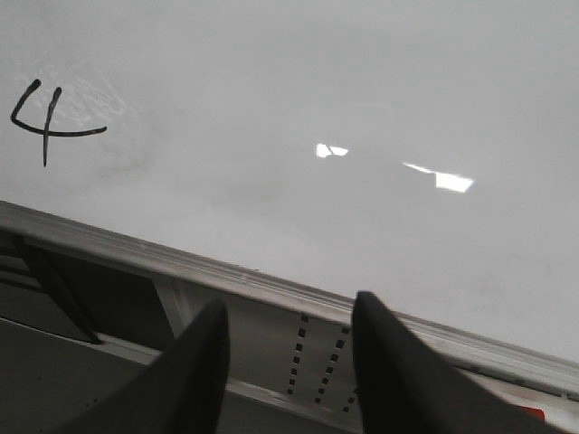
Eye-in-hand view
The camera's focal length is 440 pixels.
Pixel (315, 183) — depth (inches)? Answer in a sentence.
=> Pixel (315, 183) is at a depth of 10.8 in.
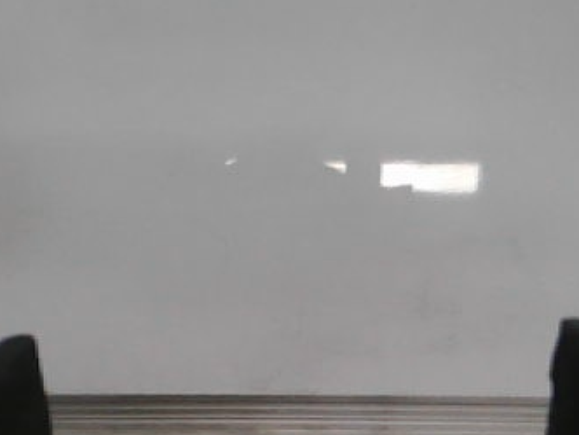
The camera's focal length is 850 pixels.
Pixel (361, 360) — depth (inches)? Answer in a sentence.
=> Pixel (361, 360) is at a depth of 11.6 in.
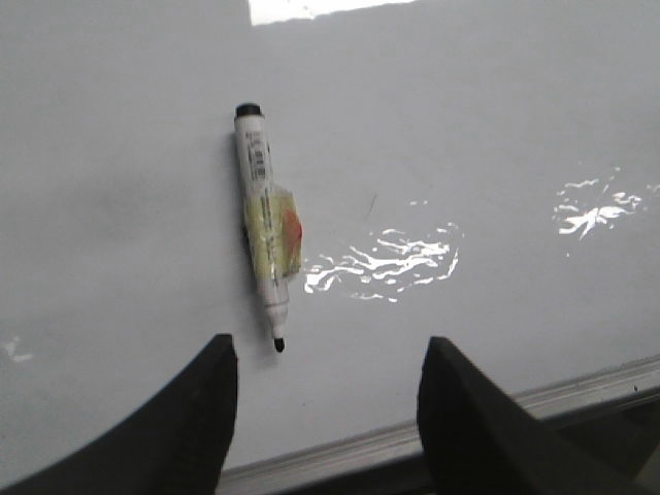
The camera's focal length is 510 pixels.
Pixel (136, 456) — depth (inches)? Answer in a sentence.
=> Pixel (136, 456) is at a depth of 2.7 in.
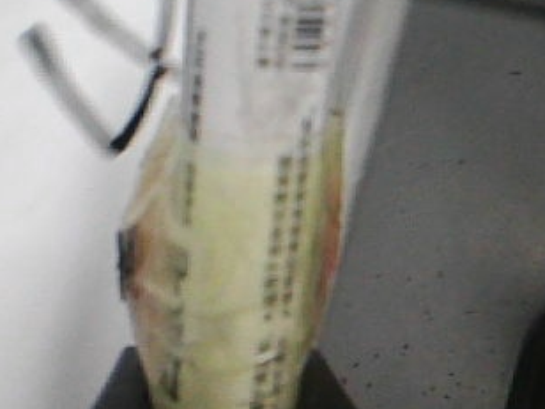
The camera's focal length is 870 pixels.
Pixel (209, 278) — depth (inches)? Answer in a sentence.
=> Pixel (209, 278) is at a depth of 3.5 in.
